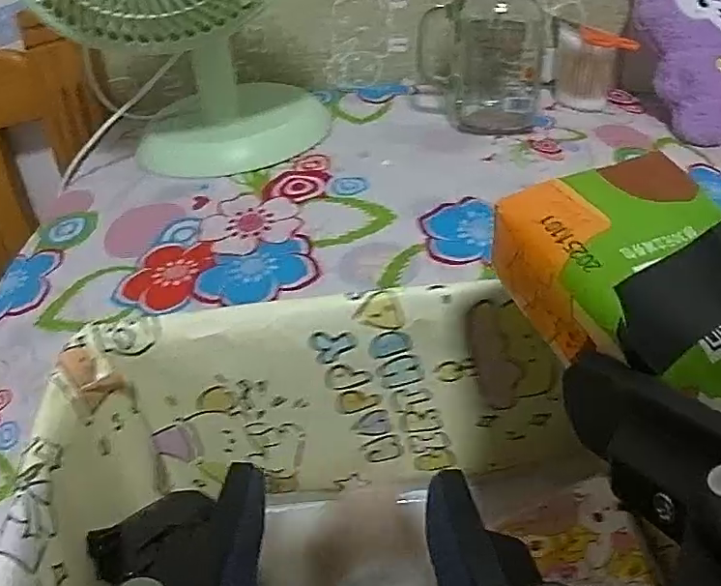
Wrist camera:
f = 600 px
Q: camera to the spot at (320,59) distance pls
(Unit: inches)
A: 22.7 inches
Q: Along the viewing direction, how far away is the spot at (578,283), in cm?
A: 10.3 centimeters
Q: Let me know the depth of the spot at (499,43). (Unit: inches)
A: 17.1 inches
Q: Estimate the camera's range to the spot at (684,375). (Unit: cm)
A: 8.8 centimeters
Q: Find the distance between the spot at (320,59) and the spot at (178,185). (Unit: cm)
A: 23.1 centimeters
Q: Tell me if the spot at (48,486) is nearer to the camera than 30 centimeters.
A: yes
